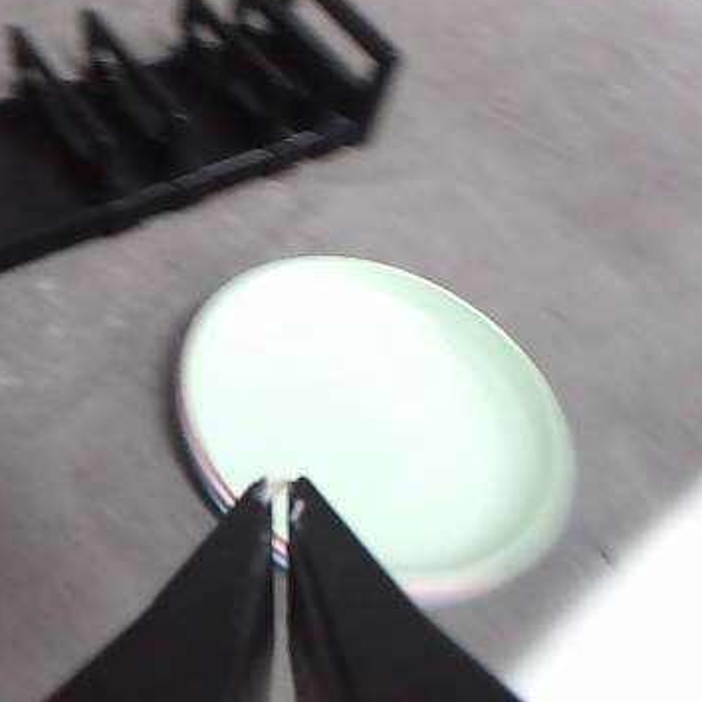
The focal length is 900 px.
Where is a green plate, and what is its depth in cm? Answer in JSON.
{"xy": [342, 371], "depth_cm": 51.3}
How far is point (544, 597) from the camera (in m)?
0.464
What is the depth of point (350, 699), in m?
0.074
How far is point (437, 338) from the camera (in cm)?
53.7
